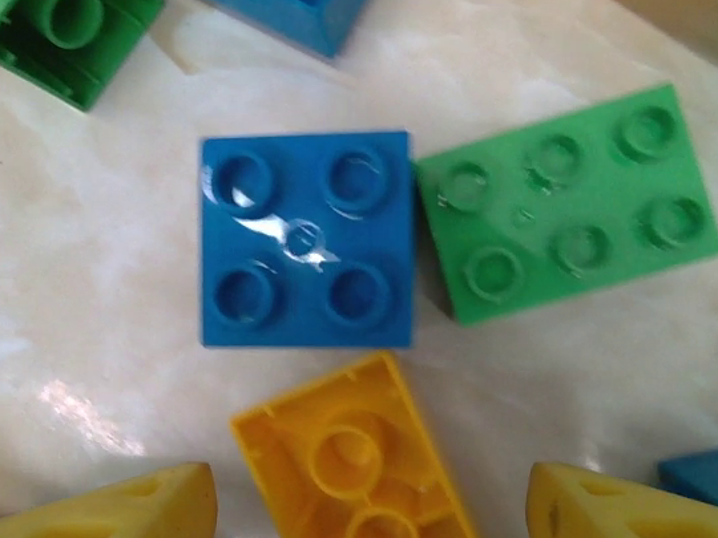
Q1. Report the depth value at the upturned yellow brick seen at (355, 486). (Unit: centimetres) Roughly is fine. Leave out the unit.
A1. 9

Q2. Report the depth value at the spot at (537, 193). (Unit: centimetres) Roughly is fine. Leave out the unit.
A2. 9

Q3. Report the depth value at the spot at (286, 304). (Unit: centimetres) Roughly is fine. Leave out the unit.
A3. 8

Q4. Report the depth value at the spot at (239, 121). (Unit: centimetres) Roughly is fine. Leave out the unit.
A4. 12

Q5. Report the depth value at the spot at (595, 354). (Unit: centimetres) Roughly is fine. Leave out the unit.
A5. 11

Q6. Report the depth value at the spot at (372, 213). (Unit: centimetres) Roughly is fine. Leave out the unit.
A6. 8

